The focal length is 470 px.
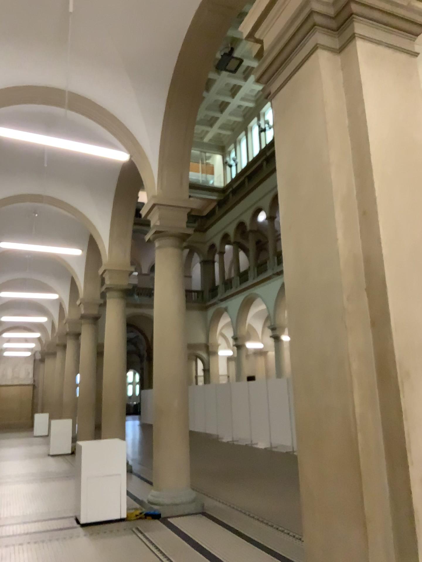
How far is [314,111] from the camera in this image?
10.7 feet

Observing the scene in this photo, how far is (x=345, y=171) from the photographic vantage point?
10.2 feet

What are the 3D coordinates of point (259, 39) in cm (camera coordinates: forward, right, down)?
(395, 40, -201)

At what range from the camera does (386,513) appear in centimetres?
257

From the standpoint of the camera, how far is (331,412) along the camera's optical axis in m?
2.91

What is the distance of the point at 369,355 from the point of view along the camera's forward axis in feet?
9.05

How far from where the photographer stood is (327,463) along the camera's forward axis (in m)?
2.90

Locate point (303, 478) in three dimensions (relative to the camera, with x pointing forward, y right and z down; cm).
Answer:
(304, 59, 128)

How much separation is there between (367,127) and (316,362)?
1.57m

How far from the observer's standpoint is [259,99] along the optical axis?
3.99 meters

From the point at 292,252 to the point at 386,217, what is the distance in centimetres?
71

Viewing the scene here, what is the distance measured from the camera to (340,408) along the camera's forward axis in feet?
9.31

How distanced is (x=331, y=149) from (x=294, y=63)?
0.87m

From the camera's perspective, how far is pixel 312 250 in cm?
318

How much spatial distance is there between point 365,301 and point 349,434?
0.79 meters

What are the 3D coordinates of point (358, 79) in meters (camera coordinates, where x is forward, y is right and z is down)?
(3.16, 0.98, -1.34)
